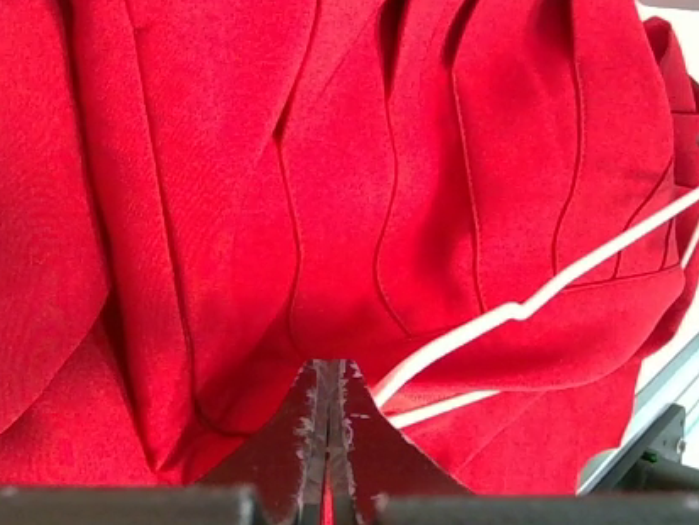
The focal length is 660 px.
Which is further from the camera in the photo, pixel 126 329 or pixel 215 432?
pixel 215 432

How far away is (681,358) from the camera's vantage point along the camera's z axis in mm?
596

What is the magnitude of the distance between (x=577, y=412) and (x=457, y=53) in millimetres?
259

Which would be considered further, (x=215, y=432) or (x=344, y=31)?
(x=215, y=432)

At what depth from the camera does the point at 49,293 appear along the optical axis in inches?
5.88

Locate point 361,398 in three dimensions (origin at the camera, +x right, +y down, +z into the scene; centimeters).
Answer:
(0.2, 2.4, 11.4)

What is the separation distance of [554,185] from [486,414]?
0.113 m

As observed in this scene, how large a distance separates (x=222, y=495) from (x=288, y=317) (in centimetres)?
17.6

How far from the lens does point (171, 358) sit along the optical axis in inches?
6.77

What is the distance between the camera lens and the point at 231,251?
172 mm

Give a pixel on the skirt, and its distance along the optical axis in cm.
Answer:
(214,107), 15.1 cm

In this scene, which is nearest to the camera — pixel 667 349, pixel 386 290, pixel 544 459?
pixel 386 290

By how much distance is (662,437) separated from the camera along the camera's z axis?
1.762 feet

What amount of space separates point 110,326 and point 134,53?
0.235ft

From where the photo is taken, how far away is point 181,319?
16.7 centimetres

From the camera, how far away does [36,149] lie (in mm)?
139

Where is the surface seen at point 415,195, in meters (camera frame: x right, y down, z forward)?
(0.023, -0.024, 0.234)

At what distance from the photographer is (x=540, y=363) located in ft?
0.845
